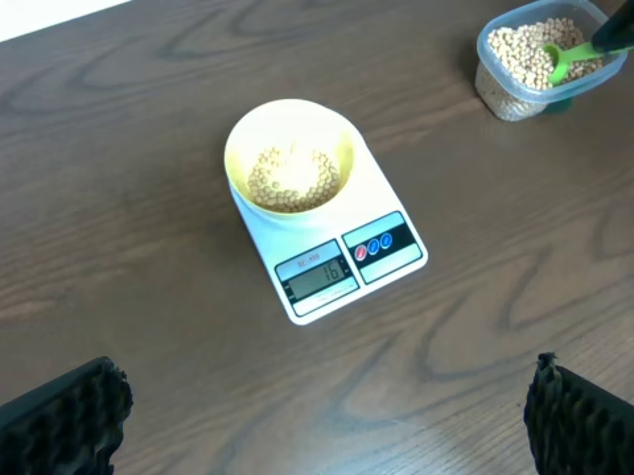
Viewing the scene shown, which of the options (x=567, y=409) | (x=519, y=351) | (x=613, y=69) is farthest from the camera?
(x=613, y=69)

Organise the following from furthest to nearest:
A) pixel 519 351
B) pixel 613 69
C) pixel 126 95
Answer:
pixel 126 95, pixel 613 69, pixel 519 351

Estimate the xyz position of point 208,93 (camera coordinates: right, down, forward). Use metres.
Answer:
(-0.129, -0.171, 0.512)

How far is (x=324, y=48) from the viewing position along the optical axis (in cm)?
54.2

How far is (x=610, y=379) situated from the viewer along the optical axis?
1.319 ft

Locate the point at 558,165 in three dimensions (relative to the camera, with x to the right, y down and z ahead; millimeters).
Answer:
(280, -84, 487)

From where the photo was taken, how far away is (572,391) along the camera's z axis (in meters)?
0.082

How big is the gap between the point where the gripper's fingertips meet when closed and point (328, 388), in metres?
0.319

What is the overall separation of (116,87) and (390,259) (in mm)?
378

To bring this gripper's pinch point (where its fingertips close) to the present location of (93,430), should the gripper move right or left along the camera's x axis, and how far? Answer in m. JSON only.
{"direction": "left", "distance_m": 0.048}

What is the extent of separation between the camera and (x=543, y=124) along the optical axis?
507 millimetres

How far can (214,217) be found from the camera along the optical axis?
0.455 metres

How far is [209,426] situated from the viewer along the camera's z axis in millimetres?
383

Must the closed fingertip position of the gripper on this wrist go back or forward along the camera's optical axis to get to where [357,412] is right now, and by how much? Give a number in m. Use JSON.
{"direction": "forward", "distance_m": 0.294}

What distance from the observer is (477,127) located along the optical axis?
0.504 meters

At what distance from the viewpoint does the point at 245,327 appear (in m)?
0.415

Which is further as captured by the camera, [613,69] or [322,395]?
[613,69]

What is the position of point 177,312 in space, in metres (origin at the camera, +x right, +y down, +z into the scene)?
(-0.134, 0.072, 0.419)

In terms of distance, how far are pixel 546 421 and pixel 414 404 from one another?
0.322m

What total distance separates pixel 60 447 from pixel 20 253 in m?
0.437

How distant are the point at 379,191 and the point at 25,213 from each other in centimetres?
36.8

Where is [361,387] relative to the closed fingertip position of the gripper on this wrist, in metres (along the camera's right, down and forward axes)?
(0.039, 0.105, 0.302)

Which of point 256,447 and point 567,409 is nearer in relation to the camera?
point 567,409

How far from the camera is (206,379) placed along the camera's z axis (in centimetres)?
39.7

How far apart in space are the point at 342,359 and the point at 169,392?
0.160 m

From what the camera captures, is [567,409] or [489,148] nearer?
[567,409]
